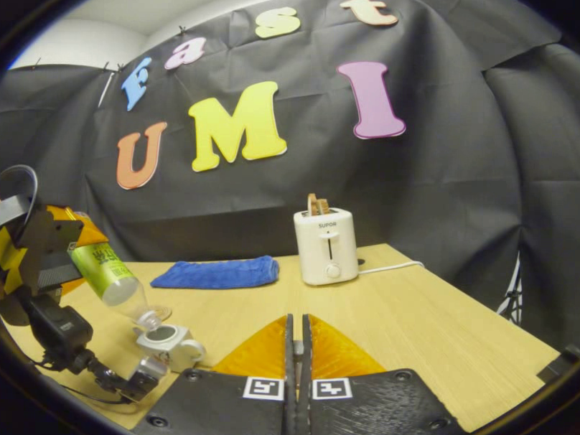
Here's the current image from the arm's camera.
Operator: depth of the spot at (184,328)
In cm, please.
Robot: The range from the camera to the spot at (184,328) is 22.5 centimetres.
Operator: what is distance of the spot at (357,166) to the camera
In cm, please.
Robot: The spot at (357,166) lies at roughly 63.0 centimetres from the camera.
Operator: With the spot at (347,334) as zero, what's the depth of the spot at (463,177), in cm?
Robot: The range offset of the spot at (463,177) beyond the spot at (347,334) is 24.9 centimetres.
Operator: Quick check: how far is the spot at (347,334) from the spot at (463,177), in cm?
Robot: Going straight from the spot at (347,334) to the spot at (463,177) covers 58.4 centimetres.
